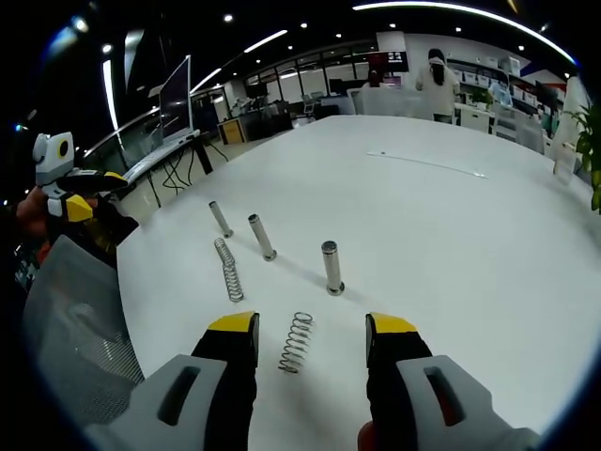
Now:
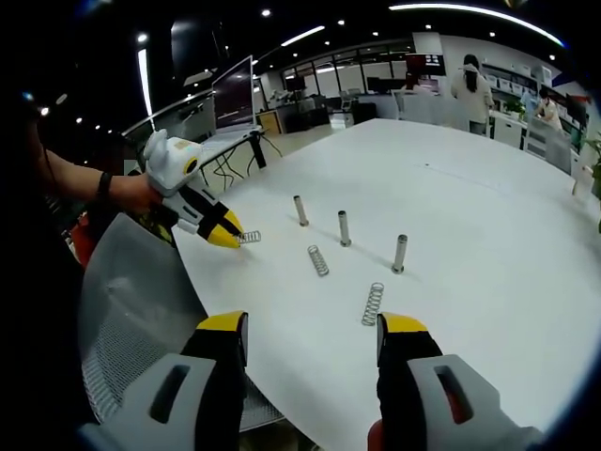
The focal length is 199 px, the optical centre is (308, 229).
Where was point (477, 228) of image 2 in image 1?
[452, 221]
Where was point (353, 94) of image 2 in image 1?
[316, 97]
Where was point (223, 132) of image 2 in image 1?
[169, 140]
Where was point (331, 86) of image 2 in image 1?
[294, 91]
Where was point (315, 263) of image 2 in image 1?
[228, 285]
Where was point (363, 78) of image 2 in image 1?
[326, 81]
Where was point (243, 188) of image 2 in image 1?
[184, 197]
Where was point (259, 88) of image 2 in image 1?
[223, 97]
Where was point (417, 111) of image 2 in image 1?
[378, 106]
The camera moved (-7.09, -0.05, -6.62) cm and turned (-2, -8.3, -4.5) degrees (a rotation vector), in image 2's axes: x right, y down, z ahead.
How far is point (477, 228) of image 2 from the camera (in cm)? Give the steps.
Same point in image 1: (452, 221)
Lens distortion: too large to triangulate
Estimated depth ≈ 25.0 cm
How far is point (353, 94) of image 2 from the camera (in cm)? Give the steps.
Same point in image 1: (316, 97)
Lens distortion: too large to triangulate
Estimated depth ≈ 452.8 cm
